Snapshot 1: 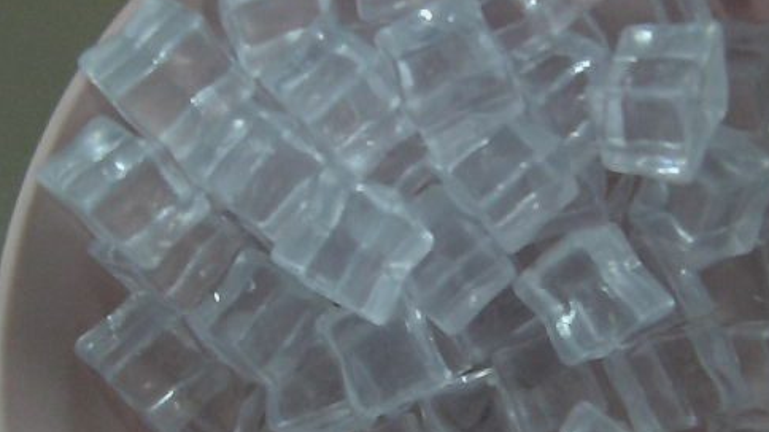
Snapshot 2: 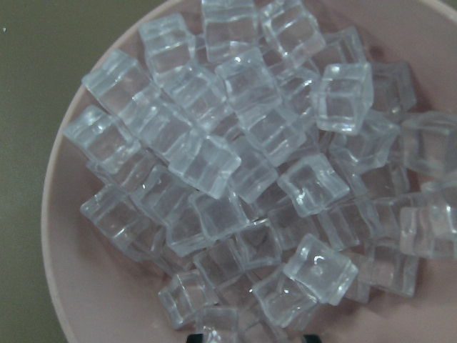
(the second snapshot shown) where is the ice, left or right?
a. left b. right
b.
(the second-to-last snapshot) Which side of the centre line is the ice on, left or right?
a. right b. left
a.
